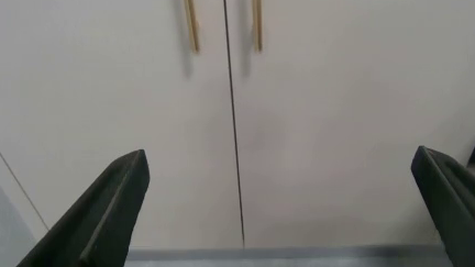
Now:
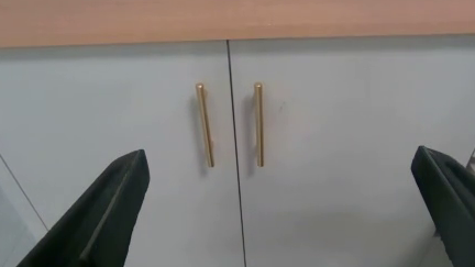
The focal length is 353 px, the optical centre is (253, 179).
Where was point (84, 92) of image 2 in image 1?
out of view
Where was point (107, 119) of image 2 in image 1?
out of view
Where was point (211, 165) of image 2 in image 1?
[197, 52]
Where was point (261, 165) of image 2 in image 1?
[258, 52]
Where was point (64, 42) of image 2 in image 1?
out of view
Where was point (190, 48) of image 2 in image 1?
out of view
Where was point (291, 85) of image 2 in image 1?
out of view
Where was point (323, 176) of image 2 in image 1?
[335, 75]
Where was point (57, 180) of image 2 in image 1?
[6, 82]
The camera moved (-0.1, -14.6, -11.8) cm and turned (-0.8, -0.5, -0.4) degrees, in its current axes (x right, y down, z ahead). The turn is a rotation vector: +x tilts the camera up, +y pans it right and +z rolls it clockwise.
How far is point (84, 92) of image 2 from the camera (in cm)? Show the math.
In image 1: out of view, so can't triangulate
Estimated depth ≈ 48.2 cm
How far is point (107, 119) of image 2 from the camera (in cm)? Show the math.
In image 1: out of view, so can't triangulate
Estimated depth ≈ 51.3 cm
